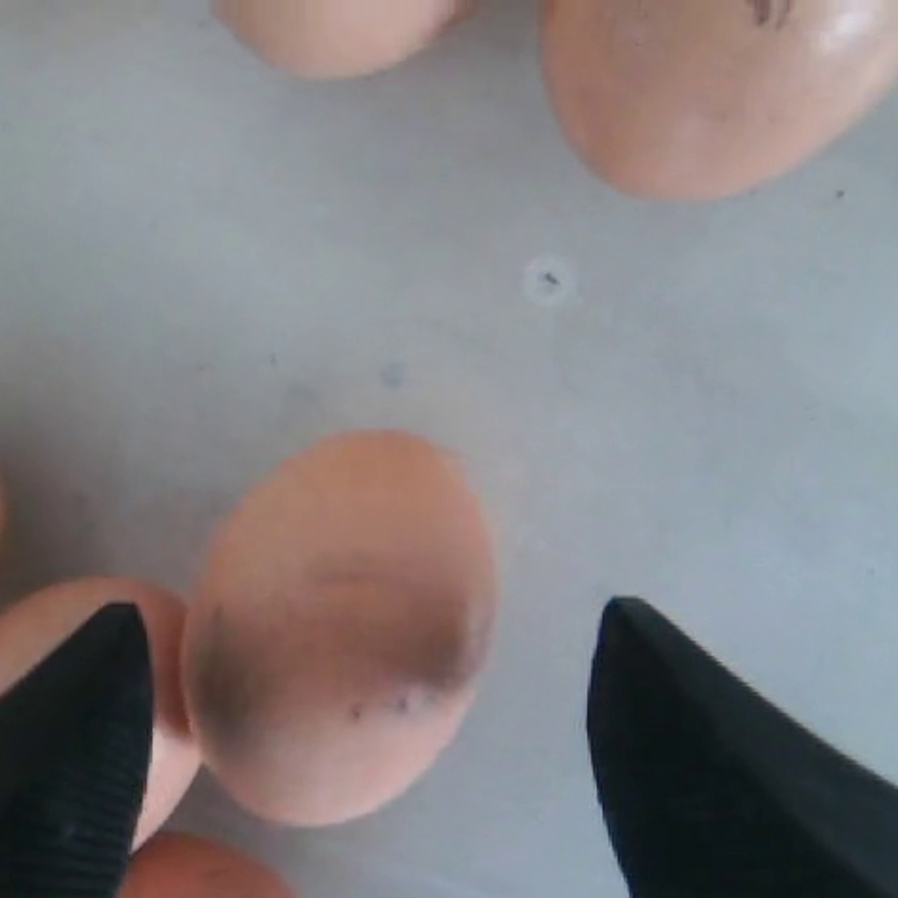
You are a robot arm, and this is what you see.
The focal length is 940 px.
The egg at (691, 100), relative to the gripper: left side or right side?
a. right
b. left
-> a
